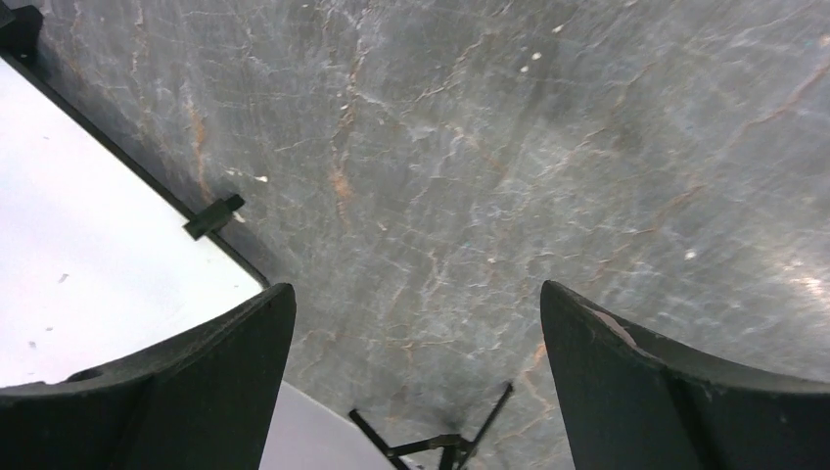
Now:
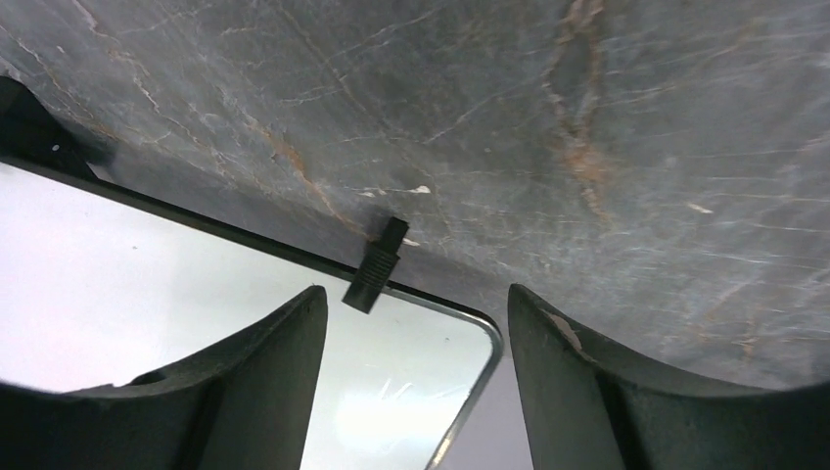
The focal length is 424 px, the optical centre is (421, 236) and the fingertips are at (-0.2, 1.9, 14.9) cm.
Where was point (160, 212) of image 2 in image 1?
[86, 127]
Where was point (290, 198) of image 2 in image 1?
[176, 159]
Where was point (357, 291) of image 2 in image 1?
[194, 224]
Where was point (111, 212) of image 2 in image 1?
[43, 109]
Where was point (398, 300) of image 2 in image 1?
[215, 246]
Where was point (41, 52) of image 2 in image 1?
[85, 13]
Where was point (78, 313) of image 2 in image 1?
out of view
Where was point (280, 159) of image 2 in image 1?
[190, 131]
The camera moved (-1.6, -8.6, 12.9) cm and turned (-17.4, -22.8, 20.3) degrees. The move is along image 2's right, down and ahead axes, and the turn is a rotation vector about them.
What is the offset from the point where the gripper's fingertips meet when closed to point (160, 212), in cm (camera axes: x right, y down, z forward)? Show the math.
In image 1: (86, 127)
Lens distortion: small
Corrected for the turn = (86, 127) rotated by (17.4, 22.8, -20.3) degrees = (253, 102)
Disparity in y = 102 - 212 = -110 px
Pixels from centre = 102 - 236 = -134 px
Depth = (focal length × move down - pixels from centre × move ahead) / disparity = (424 × (-8.6) - (-134) × 12.9) / (-110) = (-3646.4 - (-1728.6)) / (-110) = -1917.8 / (-110) = 17.4 cm
Right of the camera = (x - centre x) × depth / focal length = (160 - 421) × 17.4 / 424 = -10.7 cm
Down from the camera = (y - centre y) × depth / focal length = (212 - 236) × 17.4 / 424 = -1.0 cm
Offset = (right, down, depth) - fingertips = (-10.7, -1.0, 17.4) - (-0.2, 1.9, 14.9) = (-10.5, -2.9, 2.5) cm
If I closed now, would that point be between the fingertips? no
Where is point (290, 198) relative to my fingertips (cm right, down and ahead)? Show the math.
In image 1: (176, 159)
Lens distortion: small
Corrected for the turn = (176, 159) rotated by (17.4, 22.8, -20.3) degrees = (324, 96)
Disparity in y = 96 - 198 = -102 px
Pixels from centre = 96 - 236 = -140 px
Depth = (focal length × move down - pixels from centre × move ahead) / disparity = (424 × (-8.6) - (-140) × 12.9) / (-102) = (-3646.4 - (-1806)) / (-102) = -1840.4 / (-102) = 18.0 cm
Right of the camera = (x - centre x) × depth / focal length = (290 - 421) × 18.0 / 424 = -5.6 cm
Down from the camera = (y - centre y) × depth / focal length = (198 - 236) × 18.0 / 424 = -1.6 cm
Offset = (right, down, depth) - fingertips = (-5.6, -1.6, 18.0) - (-0.2, 1.9, 14.9) = (-5.4, -3.5, 3.1) cm
If I closed now, would that point be between the fingertips? no
